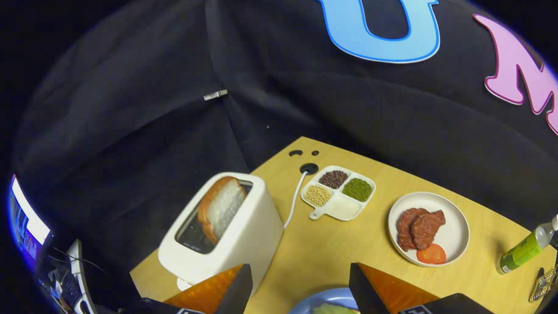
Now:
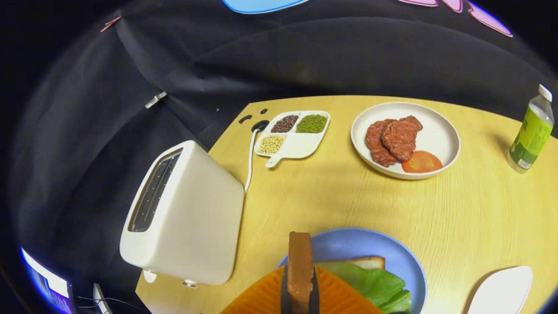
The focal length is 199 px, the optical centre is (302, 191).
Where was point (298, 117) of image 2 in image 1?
[348, 177]
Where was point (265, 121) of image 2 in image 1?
[315, 165]
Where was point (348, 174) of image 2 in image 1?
[374, 247]
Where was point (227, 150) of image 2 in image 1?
[271, 179]
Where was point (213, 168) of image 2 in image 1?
[271, 211]
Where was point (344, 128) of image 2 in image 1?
[383, 204]
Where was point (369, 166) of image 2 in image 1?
[392, 245]
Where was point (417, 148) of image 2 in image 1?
[434, 241]
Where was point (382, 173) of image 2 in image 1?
[399, 254]
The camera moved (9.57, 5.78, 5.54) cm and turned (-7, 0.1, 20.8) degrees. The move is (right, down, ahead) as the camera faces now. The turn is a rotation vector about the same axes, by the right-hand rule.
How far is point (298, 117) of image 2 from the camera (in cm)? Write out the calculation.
Match in image 1: (348, 177)
Lens distortion: too large to triangulate
Estimated depth ≈ 45.5 cm
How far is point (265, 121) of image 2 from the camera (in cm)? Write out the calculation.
Match in image 1: (315, 165)
Lens distortion: too large to triangulate
Estimated depth ≈ 52.3 cm
